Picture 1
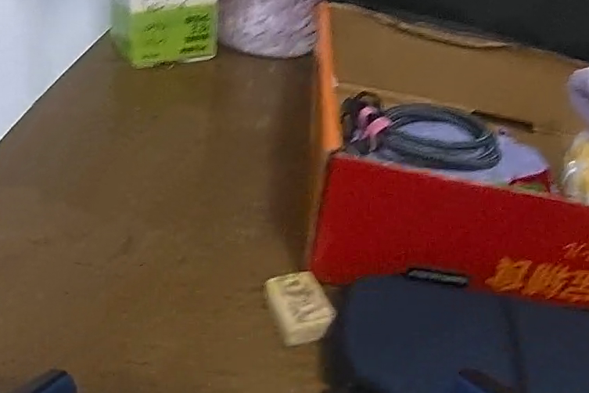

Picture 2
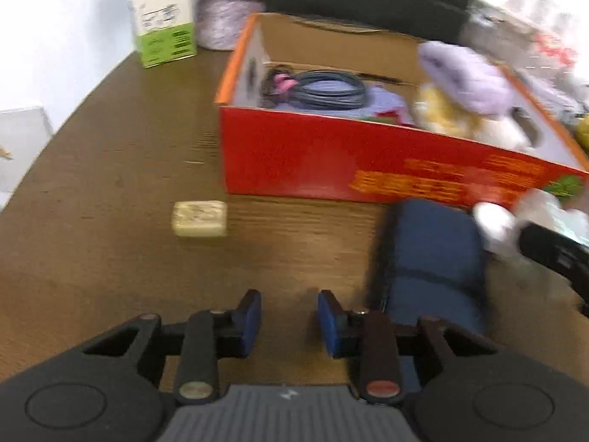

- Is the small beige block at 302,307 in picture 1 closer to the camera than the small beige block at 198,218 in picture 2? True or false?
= false
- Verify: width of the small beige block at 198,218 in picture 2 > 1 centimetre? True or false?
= true
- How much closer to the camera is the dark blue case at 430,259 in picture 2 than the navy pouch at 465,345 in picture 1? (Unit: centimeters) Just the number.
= 4.0
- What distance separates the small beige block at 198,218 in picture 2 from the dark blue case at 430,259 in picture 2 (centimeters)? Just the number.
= 14.2
